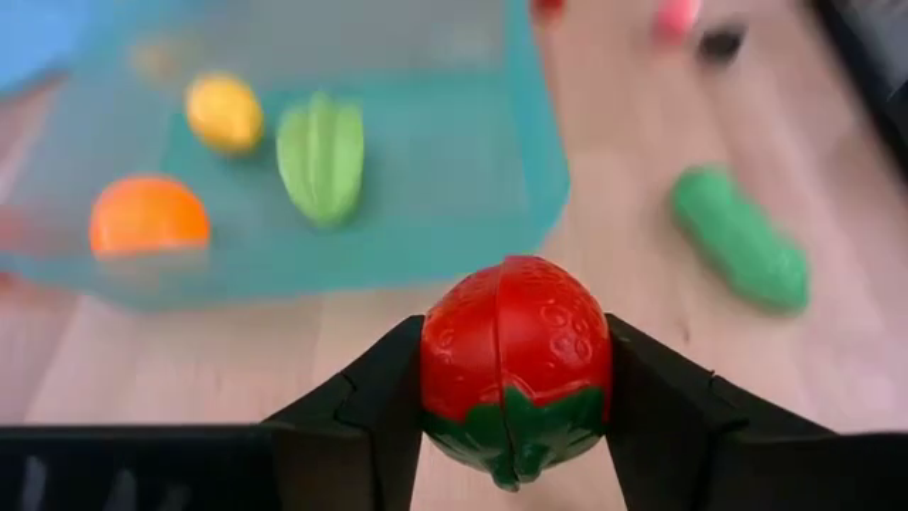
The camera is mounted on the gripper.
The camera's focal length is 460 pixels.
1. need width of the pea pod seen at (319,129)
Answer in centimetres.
4.6 centimetres
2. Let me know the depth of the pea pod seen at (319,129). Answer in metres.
0.246 metres
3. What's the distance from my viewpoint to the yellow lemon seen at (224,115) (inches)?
10.4 inches
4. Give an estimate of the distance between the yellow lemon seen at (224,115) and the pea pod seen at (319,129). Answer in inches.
2.6 inches
